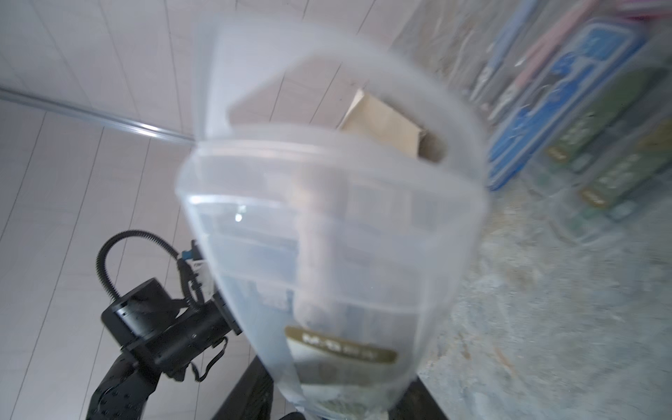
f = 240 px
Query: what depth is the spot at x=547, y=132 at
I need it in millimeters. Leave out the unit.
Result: 236
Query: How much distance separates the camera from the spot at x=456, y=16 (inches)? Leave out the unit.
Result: 14.5
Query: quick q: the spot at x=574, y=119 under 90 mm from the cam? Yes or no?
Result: no
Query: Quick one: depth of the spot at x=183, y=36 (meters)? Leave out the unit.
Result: 0.538
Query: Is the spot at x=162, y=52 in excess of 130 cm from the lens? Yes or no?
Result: no
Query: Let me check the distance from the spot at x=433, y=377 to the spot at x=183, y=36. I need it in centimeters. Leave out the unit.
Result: 79.1
